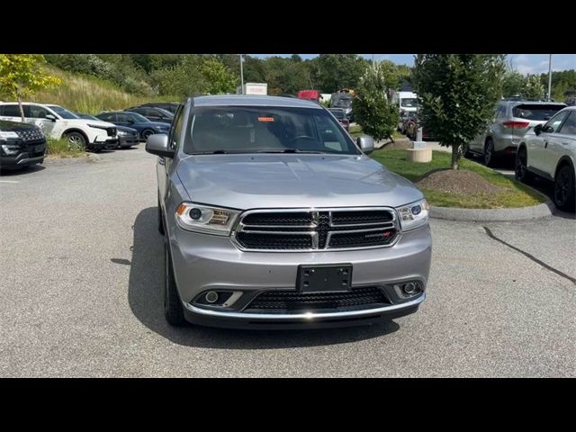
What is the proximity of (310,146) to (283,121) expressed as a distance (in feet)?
1.35

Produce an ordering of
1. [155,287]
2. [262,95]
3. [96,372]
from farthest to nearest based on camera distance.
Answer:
[262,95] > [155,287] > [96,372]

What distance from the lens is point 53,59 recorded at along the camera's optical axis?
46.5m

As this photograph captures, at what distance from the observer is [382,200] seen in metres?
3.64

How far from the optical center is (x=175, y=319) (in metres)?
3.91

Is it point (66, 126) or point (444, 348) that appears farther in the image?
point (66, 126)

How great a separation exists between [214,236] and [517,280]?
11.3 ft

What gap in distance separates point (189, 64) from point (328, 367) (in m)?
45.8

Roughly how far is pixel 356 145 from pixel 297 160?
1.08 metres

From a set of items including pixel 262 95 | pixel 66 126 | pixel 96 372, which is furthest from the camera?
pixel 66 126

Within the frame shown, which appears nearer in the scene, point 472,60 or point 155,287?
point 155,287

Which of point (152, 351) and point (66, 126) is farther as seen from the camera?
point (66, 126)

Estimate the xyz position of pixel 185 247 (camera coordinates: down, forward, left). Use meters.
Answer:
(0.21, 3.44, 0.68)

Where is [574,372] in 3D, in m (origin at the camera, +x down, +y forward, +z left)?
(1.05, 3.46, -1.92)

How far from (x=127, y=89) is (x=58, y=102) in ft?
44.4

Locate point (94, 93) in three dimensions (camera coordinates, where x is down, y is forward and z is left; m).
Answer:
(-8.83, 37.19, 13.94)

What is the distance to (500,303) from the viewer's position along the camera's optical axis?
15.3ft

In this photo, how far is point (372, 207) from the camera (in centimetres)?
356

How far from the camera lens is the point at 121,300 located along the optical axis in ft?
15.1

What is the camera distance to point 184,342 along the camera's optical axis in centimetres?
378

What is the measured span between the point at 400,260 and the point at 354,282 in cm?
38

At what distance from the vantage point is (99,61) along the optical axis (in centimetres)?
4766

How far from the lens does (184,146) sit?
4719mm
